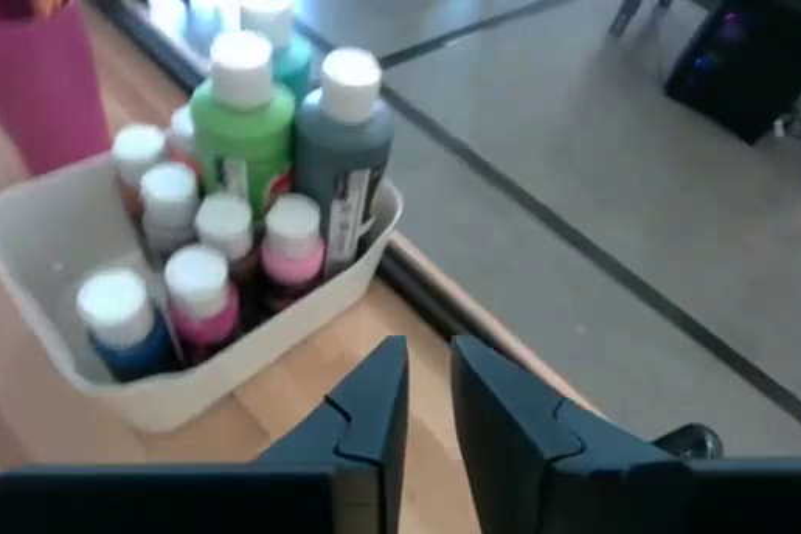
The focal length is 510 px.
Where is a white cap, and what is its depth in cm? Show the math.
Position in the image: (351, 69)
Edges: (349, 123), (352, 49)
Span in the image = √((352 − 349)² + (123 − 49)²) = 74 px
Actual span ≈ 3.4 cm
Distance = focal length × actual span / span in the image = 510 × 3.4 / 74 = 23.4 cm
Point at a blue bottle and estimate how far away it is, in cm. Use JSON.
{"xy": [292, 64], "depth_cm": 27.2}
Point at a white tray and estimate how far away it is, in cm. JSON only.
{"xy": [55, 233], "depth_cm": 29.1}
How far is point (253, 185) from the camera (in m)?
0.257
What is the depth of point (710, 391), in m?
1.373
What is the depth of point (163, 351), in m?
0.243
